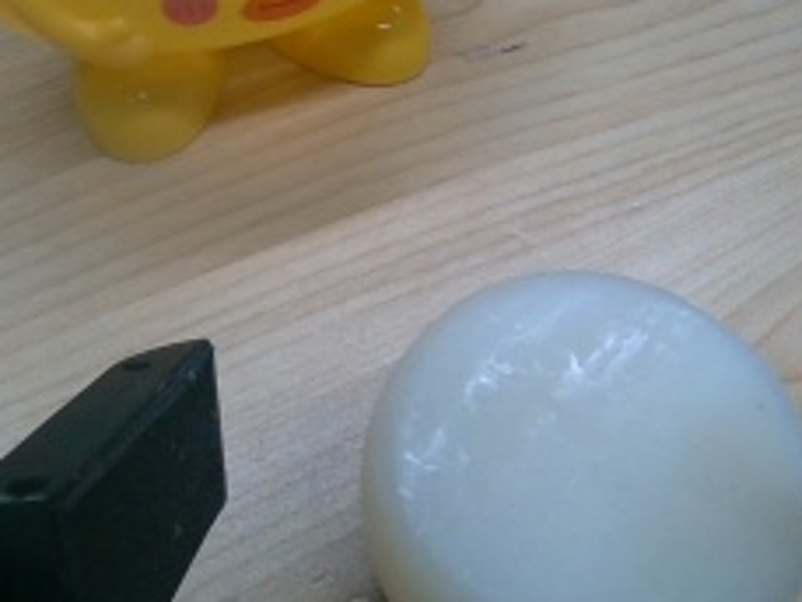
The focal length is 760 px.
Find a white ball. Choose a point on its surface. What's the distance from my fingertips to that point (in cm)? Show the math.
Where the fingertips would meet: at (510, 390), depth ≈ 11.4 cm
White ball: at (590, 526), depth ≈ 10.3 cm
Forward = object depth − fingertip depth = 10.3 − 11.4 = -1.1 cm
Right of the fingertips ≈ 1.0 cm
Down from the fingertips ≈ 1.8 cm
Total distance = √(forward² + right² + down²) = √((-1.1)² + 1.0² + 1.8²) = 2.3 cm
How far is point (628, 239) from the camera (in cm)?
17.1
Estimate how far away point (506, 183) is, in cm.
17.8
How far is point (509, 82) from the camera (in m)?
0.197
